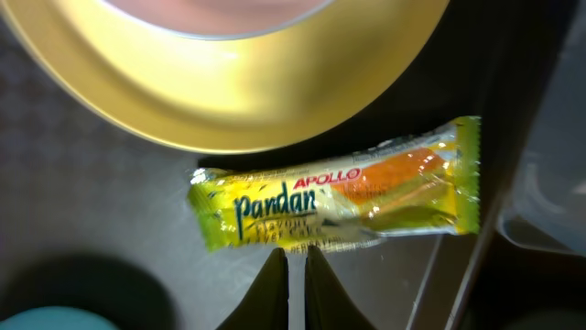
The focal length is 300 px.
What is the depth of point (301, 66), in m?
0.134
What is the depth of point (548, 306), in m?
0.136
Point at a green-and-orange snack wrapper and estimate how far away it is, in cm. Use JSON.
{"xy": [397, 189], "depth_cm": 13.4}
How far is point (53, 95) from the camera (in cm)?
14.1
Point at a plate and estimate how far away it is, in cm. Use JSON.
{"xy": [243, 95], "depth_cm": 13.7}
